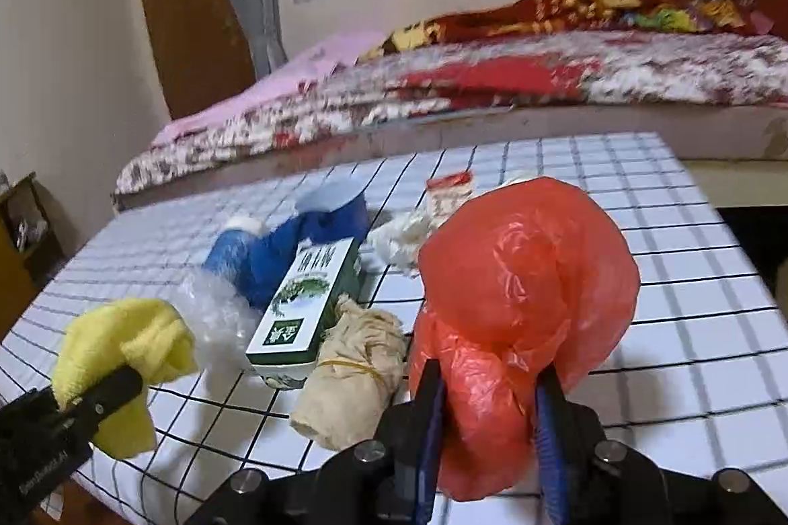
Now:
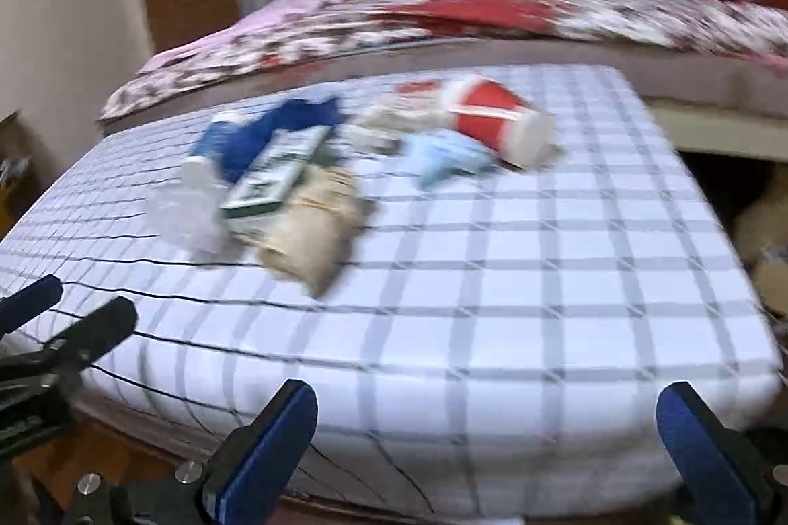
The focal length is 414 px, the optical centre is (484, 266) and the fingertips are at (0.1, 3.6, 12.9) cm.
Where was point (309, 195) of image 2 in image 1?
[344, 348]
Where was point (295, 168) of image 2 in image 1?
[323, 301]
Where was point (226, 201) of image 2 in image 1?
[248, 344]
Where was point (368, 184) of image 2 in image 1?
[409, 315]
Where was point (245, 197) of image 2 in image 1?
[269, 341]
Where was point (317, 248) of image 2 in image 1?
[360, 424]
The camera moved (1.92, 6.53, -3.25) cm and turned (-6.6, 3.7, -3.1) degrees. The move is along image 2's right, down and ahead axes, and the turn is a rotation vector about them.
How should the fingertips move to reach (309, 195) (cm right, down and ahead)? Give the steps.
In image 1: (344, 348)
Lens distortion: too large to triangulate
Depth ≈ 25.8 cm
Right of the camera ≈ -11.8 cm
Down from the camera ≈ -4.8 cm
From the fingertips = (right, down, depth) - fingertips = (-11.8, -4.8, 25.8) - (0.1, 3.6, 12.9) = (-11.9, -8.4, 12.9) cm
Would the fingertips close on that exact spot? no
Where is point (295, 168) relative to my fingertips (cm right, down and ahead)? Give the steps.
In image 1: (323, 301)
Lens distortion: too large to triangulate
Depth ≈ 29.3 cm
Right of the camera ≈ -14.8 cm
Down from the camera ≈ -7.7 cm
From the fingertips = (right, down, depth) - fingertips = (-14.8, -7.7, 29.3) - (0.1, 3.6, 12.9) = (-14.9, -11.3, 16.4) cm
Would the fingertips close on that exact spot? no
